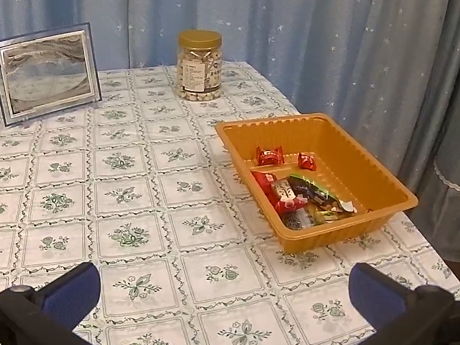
1. how long is the gold-lidded jar
Roughly 15.8 centimetres.
2. What's the range from the camera to the red snack packet @ column 307, row 158?
Maybe 62.9 centimetres.
3. How wide must the gripper open to fit around the gold-lidded jar?
9.3 centimetres wide.
